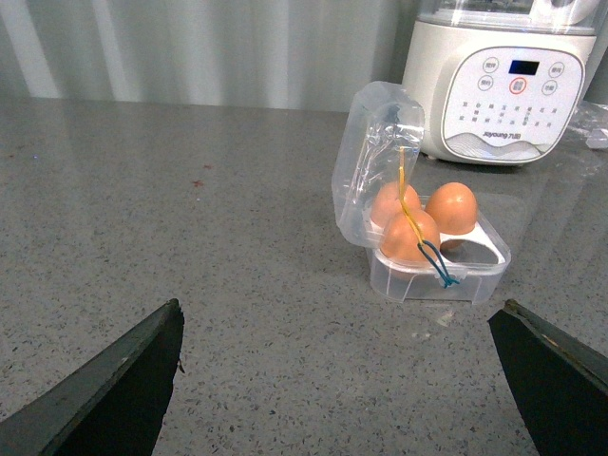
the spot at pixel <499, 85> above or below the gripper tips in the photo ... above
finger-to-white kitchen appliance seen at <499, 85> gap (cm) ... 43
